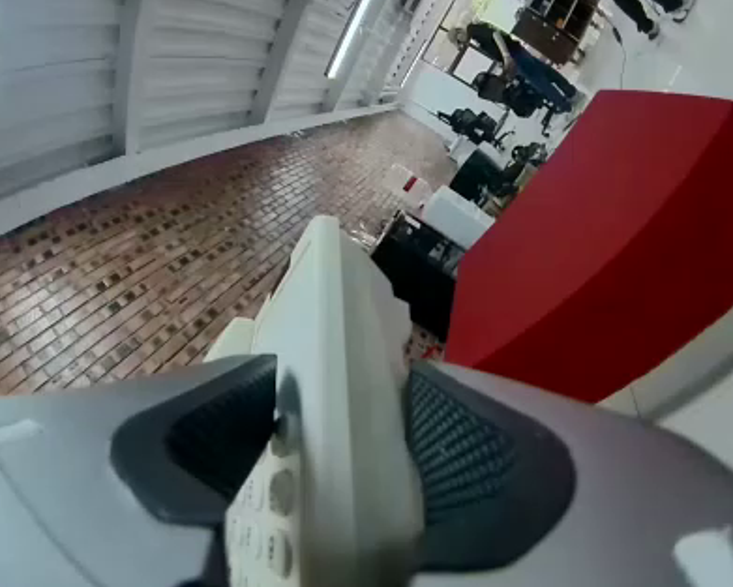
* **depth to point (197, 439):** 0.06 m
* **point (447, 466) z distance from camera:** 0.08 m
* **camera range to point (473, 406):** 0.07 m
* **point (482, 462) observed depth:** 0.07 m
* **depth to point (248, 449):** 0.09 m
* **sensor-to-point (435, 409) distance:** 0.09 m
